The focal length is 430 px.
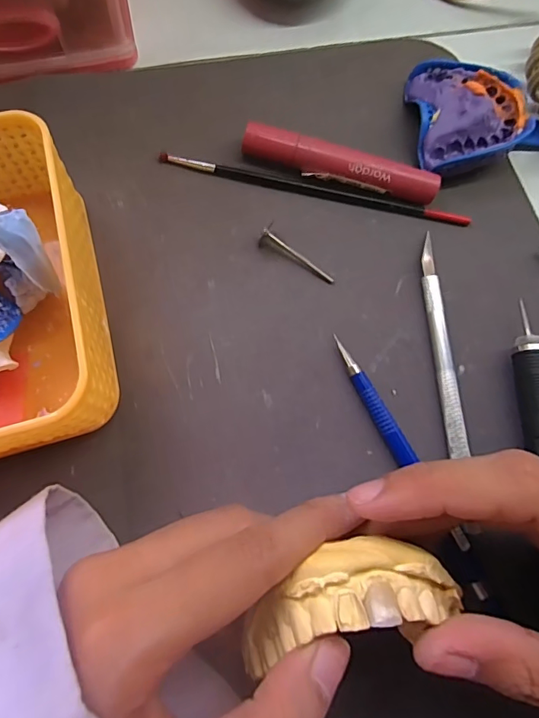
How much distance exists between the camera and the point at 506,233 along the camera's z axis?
0.245 metres

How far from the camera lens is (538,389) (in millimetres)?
208

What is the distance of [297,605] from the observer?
0.455 feet

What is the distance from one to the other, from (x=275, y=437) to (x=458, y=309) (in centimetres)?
11.4

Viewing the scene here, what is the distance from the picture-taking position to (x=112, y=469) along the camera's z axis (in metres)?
0.198

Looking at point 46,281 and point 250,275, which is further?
point 250,275

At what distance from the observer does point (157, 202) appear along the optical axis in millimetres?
224

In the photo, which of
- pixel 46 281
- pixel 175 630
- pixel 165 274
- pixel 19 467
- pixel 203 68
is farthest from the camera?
pixel 203 68

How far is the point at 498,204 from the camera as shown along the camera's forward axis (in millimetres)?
252

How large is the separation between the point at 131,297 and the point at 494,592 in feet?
0.639

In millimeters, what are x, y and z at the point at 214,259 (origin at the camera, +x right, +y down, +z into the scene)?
(-29, -53, 221)

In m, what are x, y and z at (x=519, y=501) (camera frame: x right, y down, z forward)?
(0.060, 0.033, 0.122)

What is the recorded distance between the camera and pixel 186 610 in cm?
12.3

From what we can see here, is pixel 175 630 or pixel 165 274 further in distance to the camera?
pixel 165 274

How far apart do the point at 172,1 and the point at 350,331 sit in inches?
10.12

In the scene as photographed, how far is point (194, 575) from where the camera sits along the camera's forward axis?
5.05 inches

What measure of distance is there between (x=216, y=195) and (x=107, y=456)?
144 millimetres

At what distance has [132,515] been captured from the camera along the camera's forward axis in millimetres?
195

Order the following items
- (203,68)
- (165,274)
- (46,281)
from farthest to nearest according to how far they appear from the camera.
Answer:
1. (203,68)
2. (165,274)
3. (46,281)

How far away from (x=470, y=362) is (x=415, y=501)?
118 mm

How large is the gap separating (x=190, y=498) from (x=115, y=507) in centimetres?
3.3

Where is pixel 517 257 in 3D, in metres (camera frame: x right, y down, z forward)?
(0.131, -0.056, 0.243)
